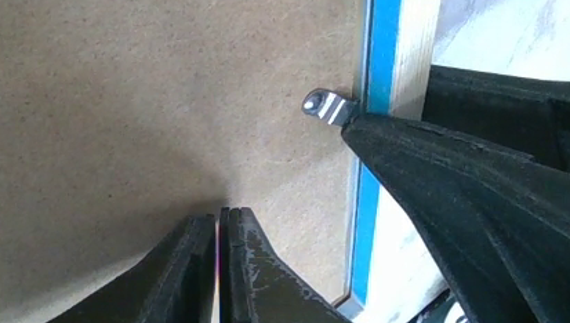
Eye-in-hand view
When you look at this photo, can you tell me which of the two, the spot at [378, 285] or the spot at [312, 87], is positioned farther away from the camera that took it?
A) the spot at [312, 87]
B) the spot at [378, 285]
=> B
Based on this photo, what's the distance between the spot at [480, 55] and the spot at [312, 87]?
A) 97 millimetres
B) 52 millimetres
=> A
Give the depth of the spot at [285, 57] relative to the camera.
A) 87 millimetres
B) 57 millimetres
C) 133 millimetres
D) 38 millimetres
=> C
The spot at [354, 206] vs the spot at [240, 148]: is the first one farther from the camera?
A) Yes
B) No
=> A
